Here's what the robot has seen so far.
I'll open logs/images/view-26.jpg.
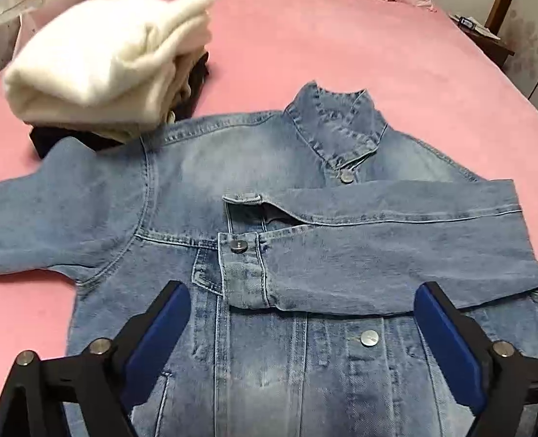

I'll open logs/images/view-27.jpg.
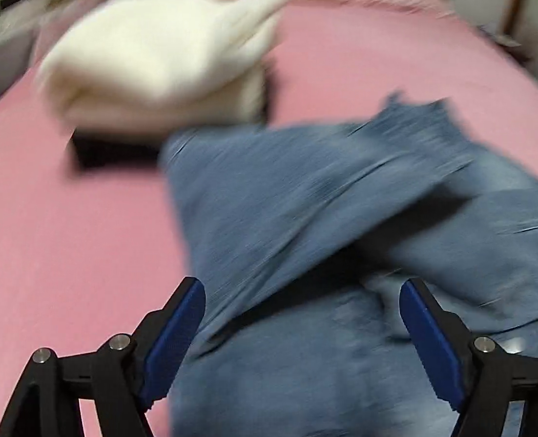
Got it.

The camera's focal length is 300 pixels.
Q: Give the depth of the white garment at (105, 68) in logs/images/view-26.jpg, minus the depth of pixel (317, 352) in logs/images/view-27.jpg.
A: 7.5 centimetres
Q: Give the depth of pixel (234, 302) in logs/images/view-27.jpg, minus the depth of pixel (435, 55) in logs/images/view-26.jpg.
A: -50.9 centimetres
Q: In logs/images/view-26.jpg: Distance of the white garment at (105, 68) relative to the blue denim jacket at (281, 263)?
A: Roughly 28.9 centimetres
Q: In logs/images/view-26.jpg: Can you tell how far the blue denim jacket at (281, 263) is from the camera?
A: Roughly 28.2 centimetres
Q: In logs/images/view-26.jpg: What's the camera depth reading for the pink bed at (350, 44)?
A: Roughly 66.6 centimetres
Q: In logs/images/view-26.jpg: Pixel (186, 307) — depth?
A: Roughly 11.6 centimetres
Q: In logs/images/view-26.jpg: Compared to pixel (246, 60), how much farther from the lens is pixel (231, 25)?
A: Roughly 11.6 centimetres
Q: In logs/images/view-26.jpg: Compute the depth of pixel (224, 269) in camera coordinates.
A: Roughly 26.0 centimetres
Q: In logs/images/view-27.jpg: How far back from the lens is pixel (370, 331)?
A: Roughly 21.1 centimetres
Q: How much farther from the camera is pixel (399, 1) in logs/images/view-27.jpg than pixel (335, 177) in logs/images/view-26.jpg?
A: 66.8 centimetres
